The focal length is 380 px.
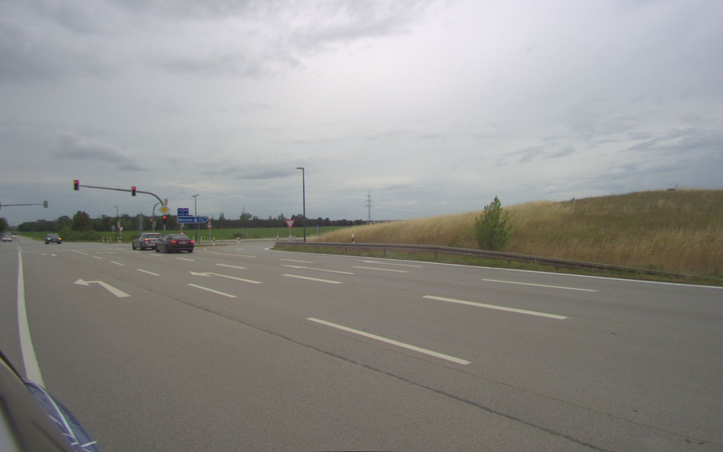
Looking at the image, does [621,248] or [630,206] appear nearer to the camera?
[621,248]

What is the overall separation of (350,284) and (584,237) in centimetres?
1557

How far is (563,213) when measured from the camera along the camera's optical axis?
28885 millimetres

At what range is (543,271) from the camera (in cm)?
1393

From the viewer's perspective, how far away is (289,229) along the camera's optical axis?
44.9 m

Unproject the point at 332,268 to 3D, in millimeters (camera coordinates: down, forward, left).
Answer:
(1772, 15529, 979)

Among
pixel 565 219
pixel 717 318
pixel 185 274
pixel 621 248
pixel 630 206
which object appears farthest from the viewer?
pixel 630 206

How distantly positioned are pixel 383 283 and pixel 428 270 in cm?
454

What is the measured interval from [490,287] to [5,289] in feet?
43.2

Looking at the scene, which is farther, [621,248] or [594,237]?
[594,237]

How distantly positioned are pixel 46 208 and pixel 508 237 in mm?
70659

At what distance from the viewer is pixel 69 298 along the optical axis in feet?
28.3

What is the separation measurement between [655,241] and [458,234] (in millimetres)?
10939

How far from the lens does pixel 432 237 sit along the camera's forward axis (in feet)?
86.3

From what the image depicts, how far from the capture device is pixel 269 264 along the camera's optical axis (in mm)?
18036

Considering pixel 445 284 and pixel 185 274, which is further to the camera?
pixel 185 274

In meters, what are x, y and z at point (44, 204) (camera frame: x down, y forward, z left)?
(-3.19, 60.05, 49.67)

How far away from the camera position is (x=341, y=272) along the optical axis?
14.1m

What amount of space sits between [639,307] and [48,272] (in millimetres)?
19523

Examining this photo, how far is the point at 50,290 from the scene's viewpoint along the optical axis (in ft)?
32.4

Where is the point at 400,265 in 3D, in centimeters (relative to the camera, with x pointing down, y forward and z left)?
(181, 1722, -206)

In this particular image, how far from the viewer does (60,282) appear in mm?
11813

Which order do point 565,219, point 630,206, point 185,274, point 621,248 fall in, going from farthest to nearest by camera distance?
1. point 630,206
2. point 565,219
3. point 621,248
4. point 185,274
